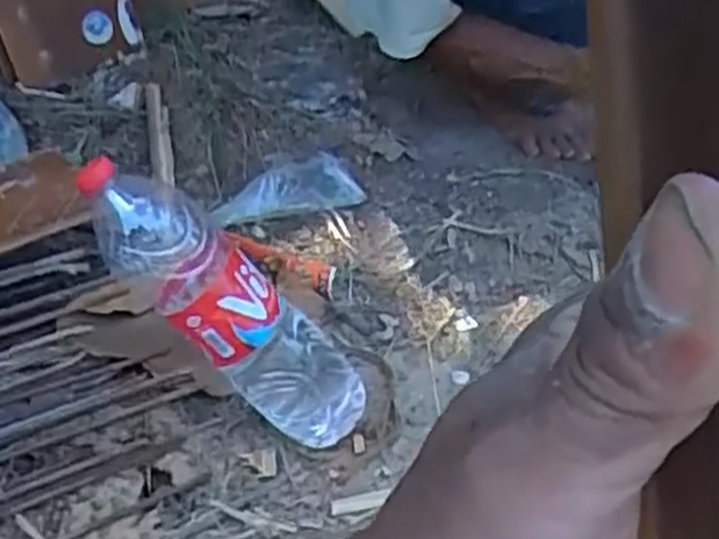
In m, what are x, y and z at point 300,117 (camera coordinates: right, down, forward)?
(-0.079, -0.202, 1.195)

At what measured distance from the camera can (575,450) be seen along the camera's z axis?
0.138m

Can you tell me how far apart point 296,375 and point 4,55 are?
894mm

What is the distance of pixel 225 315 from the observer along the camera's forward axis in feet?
2.369

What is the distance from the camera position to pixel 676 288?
12.0 centimetres

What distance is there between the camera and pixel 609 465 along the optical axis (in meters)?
0.137

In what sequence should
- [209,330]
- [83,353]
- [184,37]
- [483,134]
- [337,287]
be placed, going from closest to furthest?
[209,330] → [83,353] → [337,287] → [483,134] → [184,37]

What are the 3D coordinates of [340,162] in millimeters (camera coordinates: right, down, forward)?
(-23, -132, 1101)

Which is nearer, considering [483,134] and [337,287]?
[337,287]

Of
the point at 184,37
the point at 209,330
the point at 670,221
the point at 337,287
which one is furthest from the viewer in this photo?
the point at 184,37

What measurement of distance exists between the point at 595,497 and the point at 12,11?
1354 millimetres

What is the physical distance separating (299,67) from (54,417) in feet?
2.187

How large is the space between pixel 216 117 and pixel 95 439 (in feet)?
1.591

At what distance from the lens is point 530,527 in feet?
0.474

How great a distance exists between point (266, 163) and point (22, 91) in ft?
1.435

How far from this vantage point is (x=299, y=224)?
1054 millimetres

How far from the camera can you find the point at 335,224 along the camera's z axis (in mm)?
1024

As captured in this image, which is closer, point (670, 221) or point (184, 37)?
point (670, 221)

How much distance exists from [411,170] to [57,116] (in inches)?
19.22

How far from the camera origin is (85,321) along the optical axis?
2.657ft

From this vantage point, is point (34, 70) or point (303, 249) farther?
point (34, 70)

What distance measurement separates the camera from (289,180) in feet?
3.417

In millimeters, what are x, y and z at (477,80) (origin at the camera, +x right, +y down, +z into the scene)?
(148, -236, 1129)
